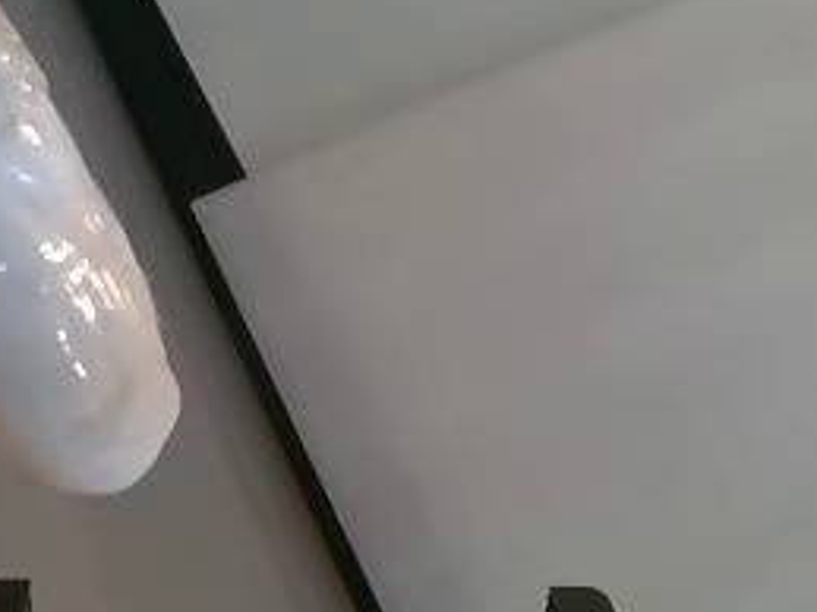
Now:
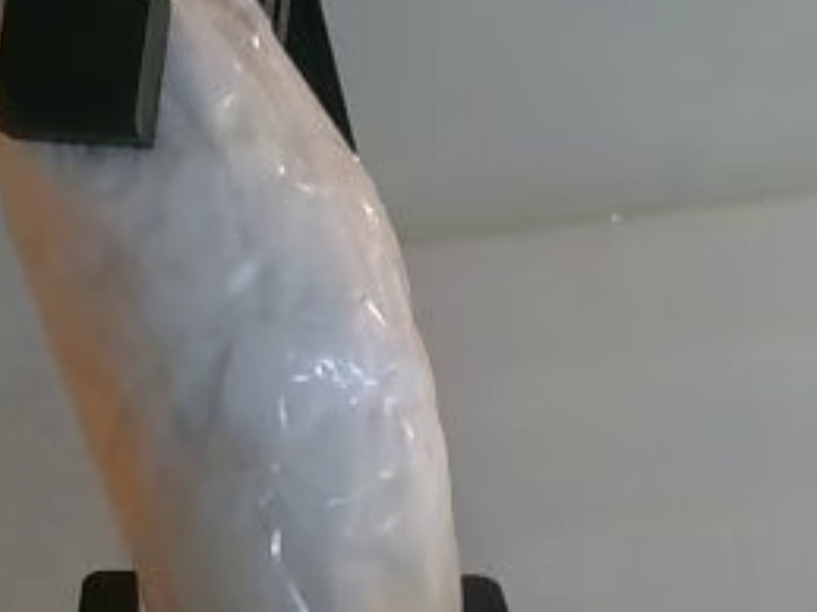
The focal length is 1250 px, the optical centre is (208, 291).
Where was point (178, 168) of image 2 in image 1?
out of view
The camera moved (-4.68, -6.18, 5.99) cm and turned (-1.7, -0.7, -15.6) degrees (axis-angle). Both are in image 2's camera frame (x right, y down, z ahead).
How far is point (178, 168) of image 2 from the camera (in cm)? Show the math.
Match in image 1: out of view, so can't triangulate
Estimated depth ≈ 15.0 cm
